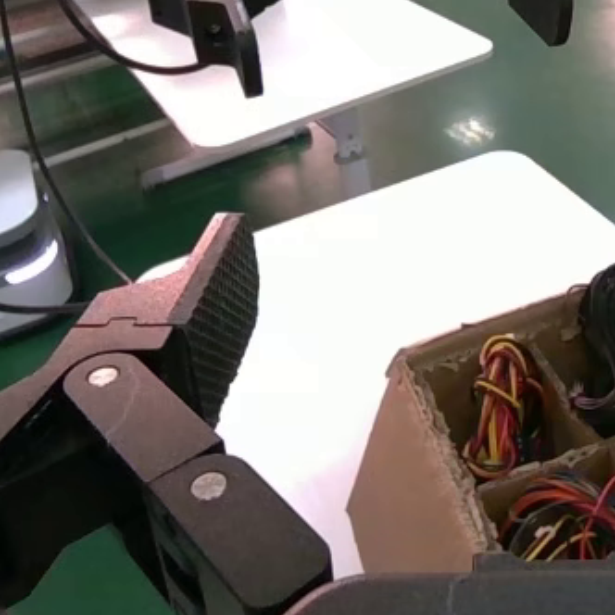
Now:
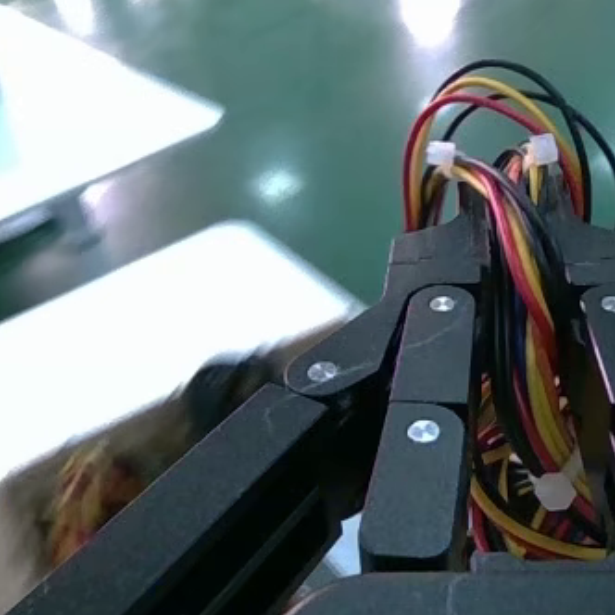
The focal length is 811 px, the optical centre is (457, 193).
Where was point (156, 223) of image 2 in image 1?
[389, 149]
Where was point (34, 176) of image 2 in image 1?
[318, 85]
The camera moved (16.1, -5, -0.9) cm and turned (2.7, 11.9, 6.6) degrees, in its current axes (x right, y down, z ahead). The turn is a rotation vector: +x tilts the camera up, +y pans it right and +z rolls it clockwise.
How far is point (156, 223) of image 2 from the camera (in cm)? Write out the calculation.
Match in image 1: (389, 149)
Lens distortion: small
Without the rotation = (389, 149) rotated by (-2.7, -11.9, -6.6) degrees = (212, 205)
Parallax in x = 212 - 156 = 56 px
Pixels from centre = 212 - 457 = -245 px
Depth = (focal length * move right - pixels from centre * move ahead) / parallax = (811 * 16.1 - (-245) * (-0.9)) / 56 = (13057.1 - 220.5) / 56 = 12836.6 / 56 = 229.2 cm
